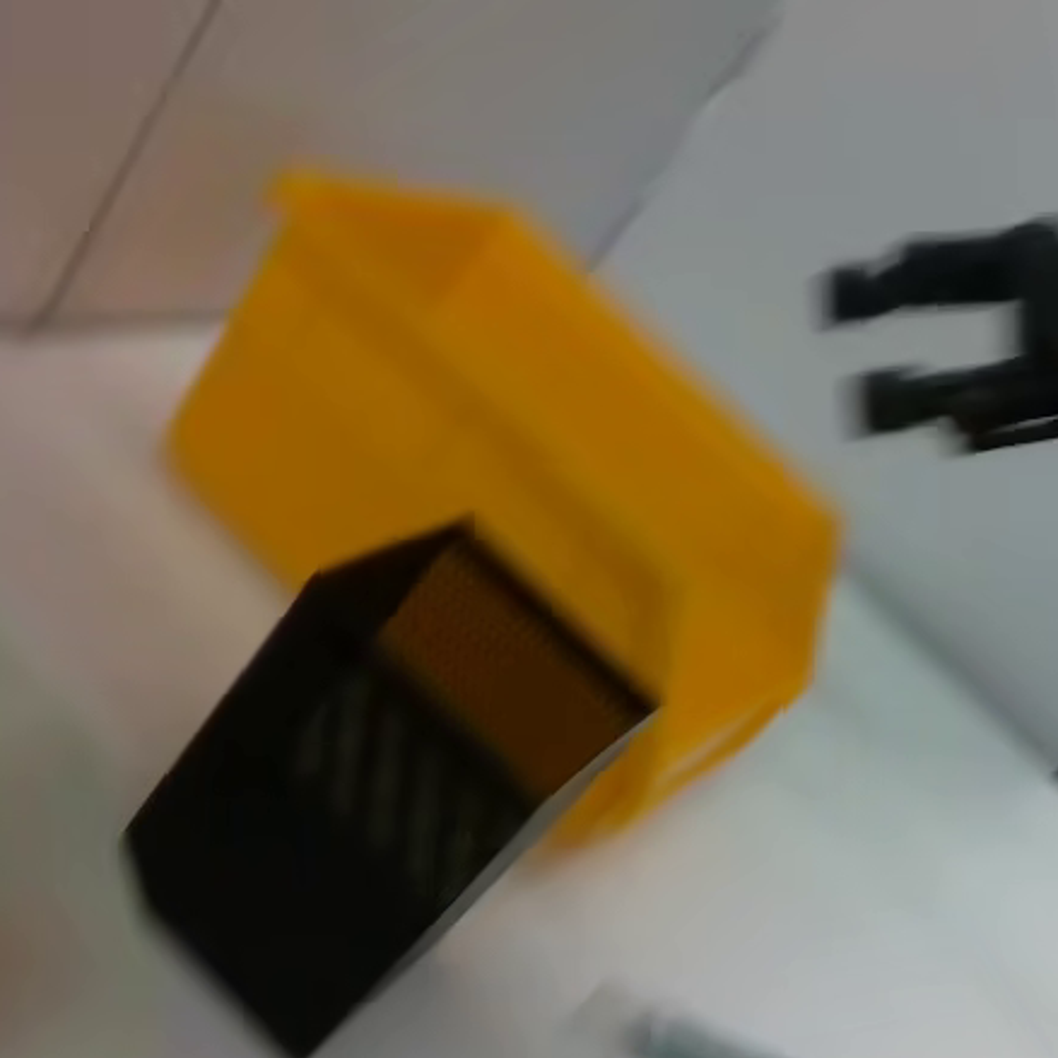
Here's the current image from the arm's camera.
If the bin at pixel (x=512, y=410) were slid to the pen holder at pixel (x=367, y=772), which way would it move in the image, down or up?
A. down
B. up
A. down
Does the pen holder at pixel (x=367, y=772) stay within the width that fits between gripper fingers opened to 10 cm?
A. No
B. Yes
B. Yes
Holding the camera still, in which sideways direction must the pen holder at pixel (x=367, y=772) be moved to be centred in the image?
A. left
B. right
B. right
